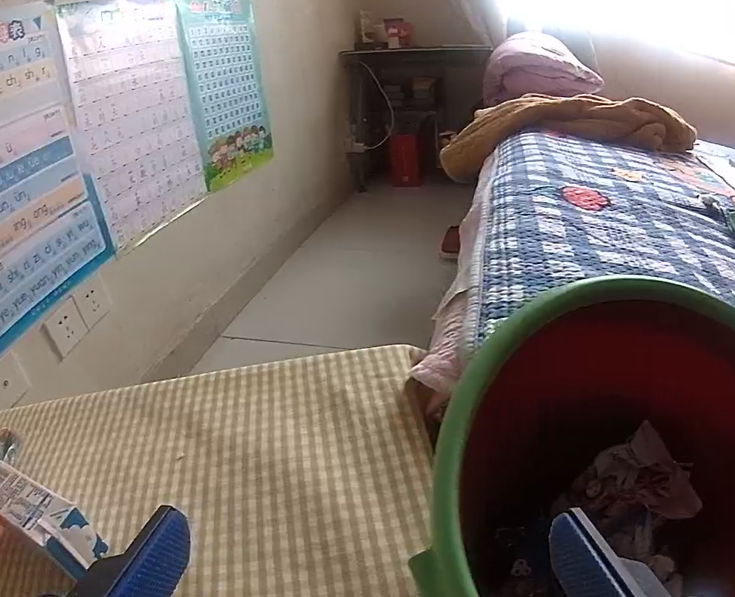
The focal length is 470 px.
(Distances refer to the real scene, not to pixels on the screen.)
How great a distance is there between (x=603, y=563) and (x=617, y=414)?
0.253 meters

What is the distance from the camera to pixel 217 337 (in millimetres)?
1306

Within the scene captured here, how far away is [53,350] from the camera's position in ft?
2.482

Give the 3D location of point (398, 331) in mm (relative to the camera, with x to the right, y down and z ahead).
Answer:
(84, 87, 1254)

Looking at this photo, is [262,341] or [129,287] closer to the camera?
[129,287]

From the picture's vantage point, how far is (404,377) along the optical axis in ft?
1.276

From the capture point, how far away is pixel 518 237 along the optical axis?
0.511 meters

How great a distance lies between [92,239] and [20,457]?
63.1 centimetres

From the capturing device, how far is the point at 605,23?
1.919 metres

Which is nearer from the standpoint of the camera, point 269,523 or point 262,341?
point 269,523

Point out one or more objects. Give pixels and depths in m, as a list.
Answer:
- carton [39,520]: 0.218 m

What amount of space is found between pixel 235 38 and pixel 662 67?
83.97 inches

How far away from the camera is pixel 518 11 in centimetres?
201.6

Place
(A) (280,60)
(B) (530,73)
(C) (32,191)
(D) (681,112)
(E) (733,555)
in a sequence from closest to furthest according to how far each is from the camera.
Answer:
(E) (733,555), (C) (32,191), (A) (280,60), (B) (530,73), (D) (681,112)

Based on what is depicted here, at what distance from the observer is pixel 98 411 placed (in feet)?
1.265

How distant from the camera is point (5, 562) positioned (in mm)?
237

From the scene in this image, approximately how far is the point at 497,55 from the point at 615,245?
5.434 feet

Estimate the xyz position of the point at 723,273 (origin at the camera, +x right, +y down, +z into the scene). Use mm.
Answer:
(448, -56, 467)
